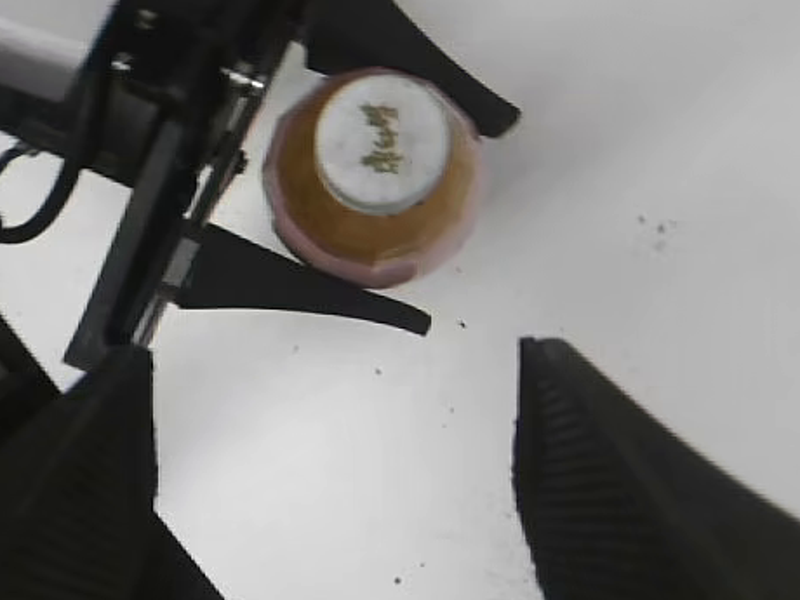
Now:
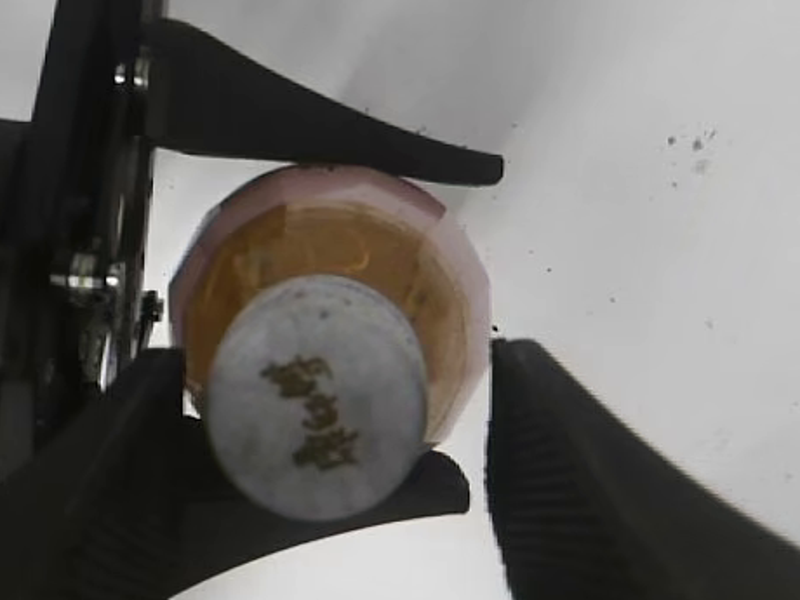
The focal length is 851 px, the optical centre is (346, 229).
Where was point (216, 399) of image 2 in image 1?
[328, 114]
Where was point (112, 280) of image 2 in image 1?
[256, 84]
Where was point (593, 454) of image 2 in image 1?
on the gripper
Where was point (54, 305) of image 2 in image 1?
[211, 93]
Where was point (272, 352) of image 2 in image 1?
[369, 97]
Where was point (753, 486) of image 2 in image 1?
hidden
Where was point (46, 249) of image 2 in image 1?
[224, 50]
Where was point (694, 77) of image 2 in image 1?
[674, 181]
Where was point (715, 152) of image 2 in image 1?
[675, 242]
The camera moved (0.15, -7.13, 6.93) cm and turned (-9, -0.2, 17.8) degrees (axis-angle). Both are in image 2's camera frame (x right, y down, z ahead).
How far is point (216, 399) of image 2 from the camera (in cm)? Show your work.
Same point in image 1: (328, 114)
Lens distortion: small
Without the rotation = (328, 114) rotated by (9, 0.2, -17.8) degrees = (274, -13)
Shift in y = -13 - 399 = -412 px
Pixels from centre = -13 - 229 = -242 px
Depth = (focal length × move down - pixels from centre × move ahead) / shift = (851 × (-7.13) - (-242) × 6.93) / (-412) = (-6067.63 - (-1677.06)) / (-412) = -4390.57 / (-412) = 10.7 cm
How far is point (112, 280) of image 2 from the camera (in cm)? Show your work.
Same point in image 1: (256, 84)
Lens distortion: small
Without the rotation = (256, 84) rotated by (9, 0.2, -17.8) degrees = (193, -20)
Shift in y = -20 - 280 = -300 px
Pixels from centre = -20 - 229 = -249 px
Depth = (focal length × move down - pixels from centre × move ahead) / shift = (851 × (-7.13) - (-249) × 6.93) / (-300) = (-6067.63 - (-1725.57)) / (-300) = -4342.06 / (-300) = 14.5 cm
